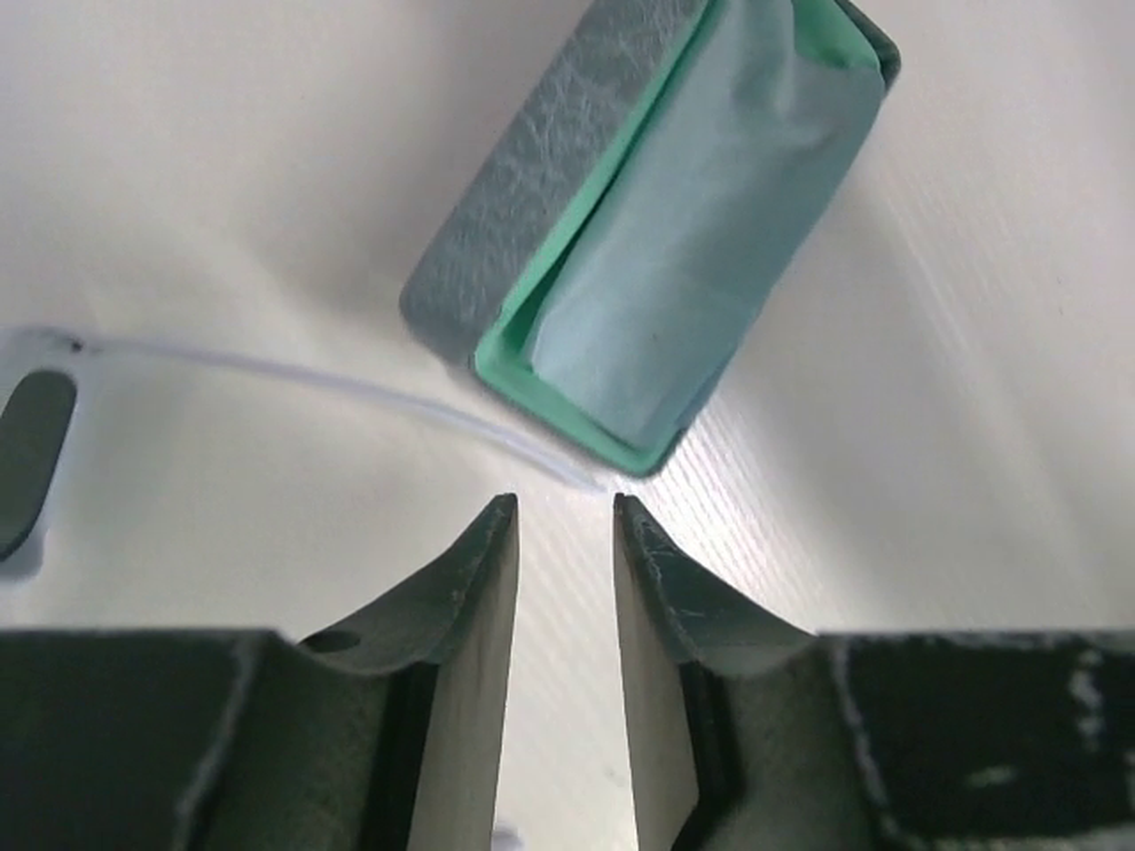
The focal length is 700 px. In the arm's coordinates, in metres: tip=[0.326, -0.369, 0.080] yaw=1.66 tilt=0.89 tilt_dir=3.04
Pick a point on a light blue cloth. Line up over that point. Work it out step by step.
Light blue cloth: pixel (754, 137)
Where the gripper would land: (518, 485)
Error right in the image ≈ 0.075 m
Error up in the image ≈ 0.108 m
Image right, in the arm's axes = (cos(yaw), sin(yaw)) = (cos(1.66), sin(1.66)) = (-0.089, 0.996)
Image up, in the arm's axes = (-sin(yaw), cos(yaw)) = (-0.996, -0.089)
Move = error right · image right + error up · image up = 0.075 · (-0.089, 0.996) + 0.108 · (-0.996, -0.089) = (-0.114, 0.065) m
Goal = tip + move = (0.326, -0.369) + (-0.114, 0.065) = (0.212, -0.304) m
Distance to move = √((-0.114)² + 0.065²) = 0.131 m
Already lined up (within 0.02 m)? 0.131 ≥ 0.02, so no
